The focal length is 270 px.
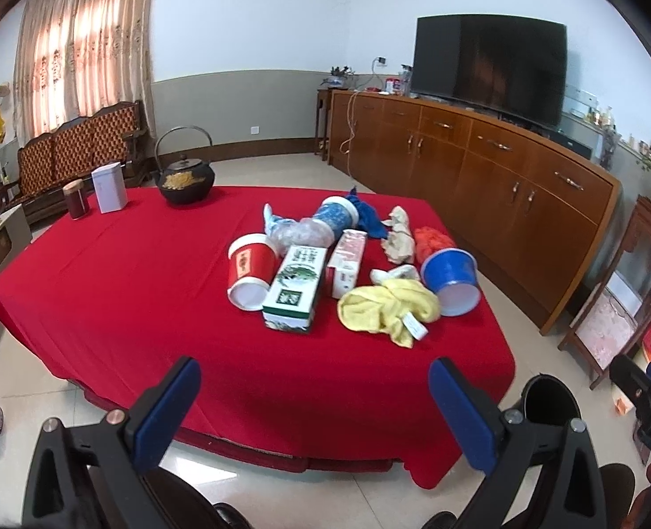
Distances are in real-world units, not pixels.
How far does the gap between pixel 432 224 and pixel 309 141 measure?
2630 millimetres

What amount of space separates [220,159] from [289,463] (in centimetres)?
276.6

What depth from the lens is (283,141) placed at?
270.7 centimetres

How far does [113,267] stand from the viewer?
372 millimetres

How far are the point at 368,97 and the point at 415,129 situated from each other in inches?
22.06

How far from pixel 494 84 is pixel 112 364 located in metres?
1.934

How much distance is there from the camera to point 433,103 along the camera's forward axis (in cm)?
123.7

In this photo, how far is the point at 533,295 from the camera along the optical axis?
37.75 inches

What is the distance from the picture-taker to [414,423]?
1.089 ft

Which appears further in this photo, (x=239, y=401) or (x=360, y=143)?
(x=360, y=143)

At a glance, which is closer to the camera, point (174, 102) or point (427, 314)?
point (427, 314)

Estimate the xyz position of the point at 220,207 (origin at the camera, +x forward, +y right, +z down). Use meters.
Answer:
(0.570, -0.235, -0.131)

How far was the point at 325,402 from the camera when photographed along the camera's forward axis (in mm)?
301

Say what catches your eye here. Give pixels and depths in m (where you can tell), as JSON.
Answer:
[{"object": "white tin", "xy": [108, 194], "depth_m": 0.529}, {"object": "pink carton", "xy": [346, 262], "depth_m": 0.339}, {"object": "black teapot", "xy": [186, 184], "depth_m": 0.539}, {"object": "clear plastic bag", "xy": [295, 234]}, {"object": "blue bowl", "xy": [450, 275], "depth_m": 0.311}, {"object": "blue cup", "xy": [335, 214], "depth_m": 0.442}]

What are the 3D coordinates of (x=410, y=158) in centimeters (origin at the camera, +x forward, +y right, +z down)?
(154.4, 53.1, -66.1)

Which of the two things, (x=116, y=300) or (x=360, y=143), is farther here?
(x=360, y=143)

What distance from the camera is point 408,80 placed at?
66.10 inches

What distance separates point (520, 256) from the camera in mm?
1000
